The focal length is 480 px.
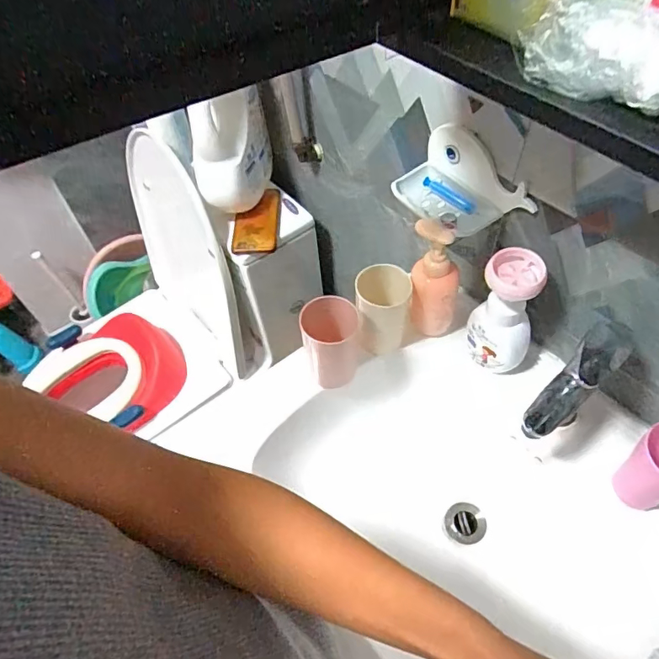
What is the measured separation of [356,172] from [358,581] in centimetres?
63.6

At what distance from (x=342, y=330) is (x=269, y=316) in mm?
356

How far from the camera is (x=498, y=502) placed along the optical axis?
63.7 cm

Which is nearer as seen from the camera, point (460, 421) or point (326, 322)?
point (326, 322)

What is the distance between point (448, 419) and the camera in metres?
0.692

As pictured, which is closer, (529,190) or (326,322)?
(529,190)

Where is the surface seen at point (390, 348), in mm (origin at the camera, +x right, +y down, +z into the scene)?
(85, 26, 658)

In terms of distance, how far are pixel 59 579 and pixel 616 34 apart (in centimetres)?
43.3

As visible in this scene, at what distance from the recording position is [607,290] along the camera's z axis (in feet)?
1.657

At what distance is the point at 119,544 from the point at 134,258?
4.409ft

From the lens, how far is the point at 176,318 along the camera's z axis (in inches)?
44.82

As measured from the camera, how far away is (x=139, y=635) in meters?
0.230

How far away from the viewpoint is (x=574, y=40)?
32.8cm

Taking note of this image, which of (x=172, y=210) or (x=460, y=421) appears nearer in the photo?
(x=460, y=421)

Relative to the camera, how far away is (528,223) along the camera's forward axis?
54.2cm

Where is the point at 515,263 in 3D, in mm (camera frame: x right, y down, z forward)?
(212, -75, 533)

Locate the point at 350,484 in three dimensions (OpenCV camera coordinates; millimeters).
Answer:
(34, 238, 721)

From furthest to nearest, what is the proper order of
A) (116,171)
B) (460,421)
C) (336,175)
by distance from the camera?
(116,171) > (336,175) > (460,421)

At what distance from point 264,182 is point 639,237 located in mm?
600

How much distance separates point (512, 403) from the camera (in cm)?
64.2

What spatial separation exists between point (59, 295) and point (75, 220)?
23.5 cm

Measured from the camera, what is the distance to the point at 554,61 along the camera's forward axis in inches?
13.43

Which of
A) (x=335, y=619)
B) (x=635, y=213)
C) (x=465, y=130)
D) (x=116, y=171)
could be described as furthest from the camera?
(x=116, y=171)
